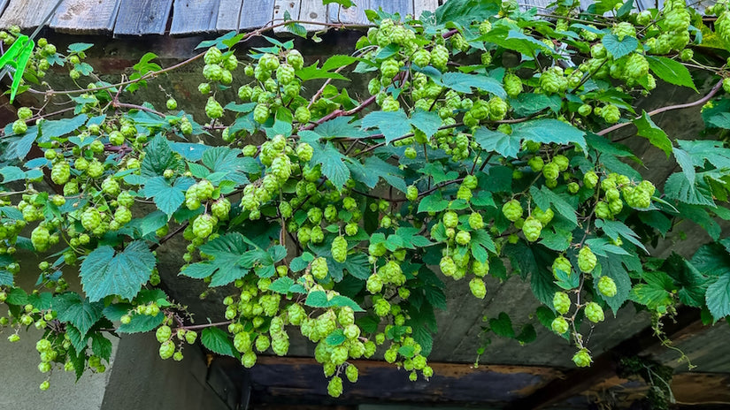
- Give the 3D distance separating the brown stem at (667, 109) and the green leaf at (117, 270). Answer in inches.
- 31.2 inches
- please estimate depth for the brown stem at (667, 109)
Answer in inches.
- 28.4 inches
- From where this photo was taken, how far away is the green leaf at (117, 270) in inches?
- 26.9 inches
